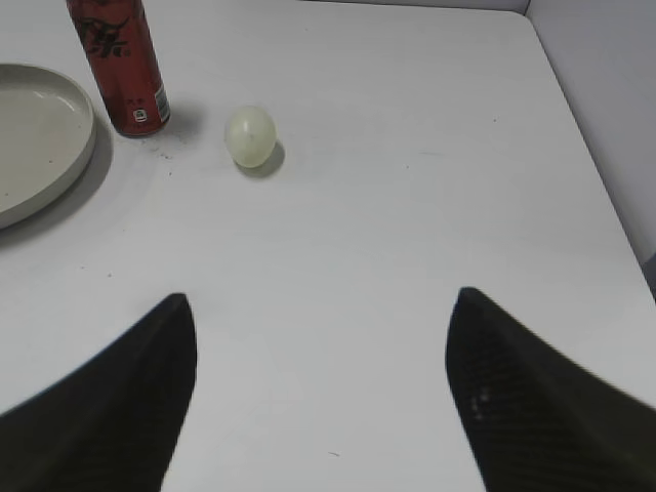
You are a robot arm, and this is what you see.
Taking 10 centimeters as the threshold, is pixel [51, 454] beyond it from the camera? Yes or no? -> no
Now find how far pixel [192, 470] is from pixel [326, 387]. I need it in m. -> about 0.094 meters
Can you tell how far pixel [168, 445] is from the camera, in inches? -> about 4.0 inches
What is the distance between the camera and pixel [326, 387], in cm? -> about 33.2 centimeters
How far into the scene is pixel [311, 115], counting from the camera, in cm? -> about 50.0 centimeters
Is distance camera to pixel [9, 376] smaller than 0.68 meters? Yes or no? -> yes
